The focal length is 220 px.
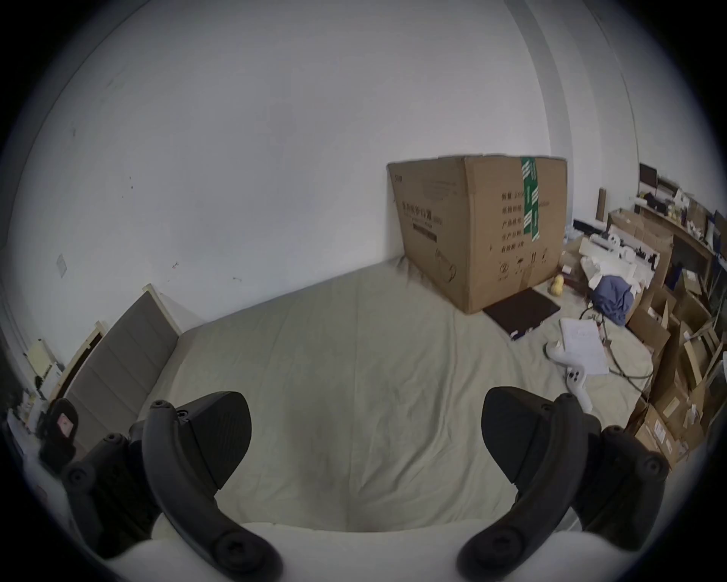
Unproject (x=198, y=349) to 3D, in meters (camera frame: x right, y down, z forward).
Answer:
(-0.832, 0.295, 0.859)

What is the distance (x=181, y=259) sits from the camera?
2.950 ft

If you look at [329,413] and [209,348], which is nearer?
[329,413]

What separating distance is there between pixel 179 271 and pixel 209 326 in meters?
0.365

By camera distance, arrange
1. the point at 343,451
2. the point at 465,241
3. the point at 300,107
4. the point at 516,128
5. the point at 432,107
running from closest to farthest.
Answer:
the point at 343,451, the point at 465,241, the point at 300,107, the point at 432,107, the point at 516,128

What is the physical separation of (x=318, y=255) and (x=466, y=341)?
2.677ft

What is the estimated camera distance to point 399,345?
0.644m

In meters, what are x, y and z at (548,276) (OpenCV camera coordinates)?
(0.790, -0.063, 0.699)

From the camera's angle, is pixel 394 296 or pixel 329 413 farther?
pixel 394 296

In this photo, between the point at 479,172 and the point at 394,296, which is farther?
the point at 394,296

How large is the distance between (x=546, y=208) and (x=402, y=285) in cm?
66.4

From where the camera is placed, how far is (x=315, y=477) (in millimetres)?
351

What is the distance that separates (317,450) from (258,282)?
36.24 inches

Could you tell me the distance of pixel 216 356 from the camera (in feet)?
2.568

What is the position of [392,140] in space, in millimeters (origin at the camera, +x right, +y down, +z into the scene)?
(145, -745, 891)

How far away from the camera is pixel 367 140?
87.1cm

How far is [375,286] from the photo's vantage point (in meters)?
0.975

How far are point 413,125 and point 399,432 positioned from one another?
125.0 cm

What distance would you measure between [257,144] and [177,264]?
771 mm

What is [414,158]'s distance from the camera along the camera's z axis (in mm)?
958

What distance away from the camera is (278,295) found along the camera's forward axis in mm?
1143

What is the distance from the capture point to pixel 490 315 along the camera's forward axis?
64.4cm

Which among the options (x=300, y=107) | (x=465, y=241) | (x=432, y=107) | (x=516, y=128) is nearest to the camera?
(x=465, y=241)
